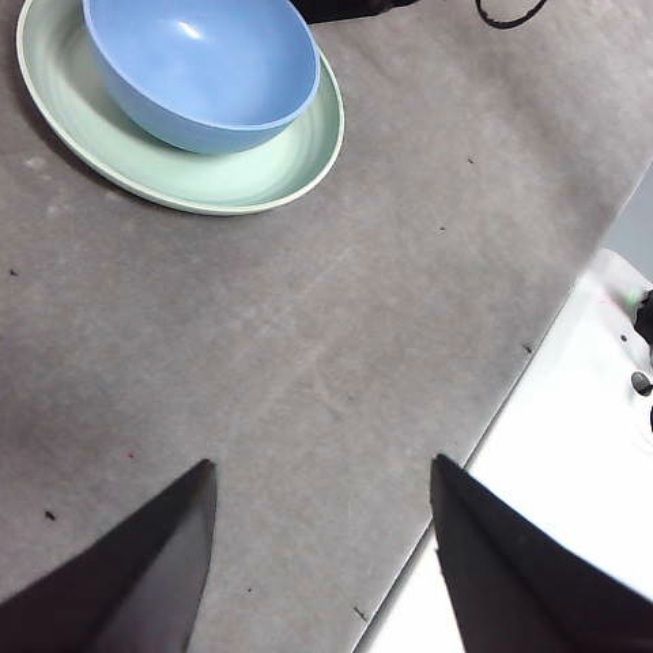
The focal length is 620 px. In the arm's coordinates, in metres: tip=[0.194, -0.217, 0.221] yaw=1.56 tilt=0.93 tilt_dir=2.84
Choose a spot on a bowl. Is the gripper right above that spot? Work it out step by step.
Bowl: pixel (203, 70)
Where the gripper would land: (177, 593)
Error right in the image: about -0.022 m, ignoring height (the point only appears right of the landing spot because of the viewpoint)
Error up in the image: about 0.322 m
Image right, in the arm's axes = (cos(yaw), sin(yaw)) = (cos(1.56), sin(1.56)) = (0.011, 1.000)
Image up, in the arm's axes = (-sin(yaw), cos(yaw)) = (-1.000, 0.011)
Move = error right * image right + error up * image up = -0.022 * (0.011, 1.000) + 0.322 * (-1.000, 0.011) = (-0.322, -0.018) m
Goal = tip + move = (0.194, -0.217) + (-0.322, -0.018) = (-0.128, -0.235) m
Distance to move = sqrt((-0.322)^2 + (-0.018)^2) = 0.323 m
Lined up (within 0.02 m)? 0.323 >= 0.02, so no
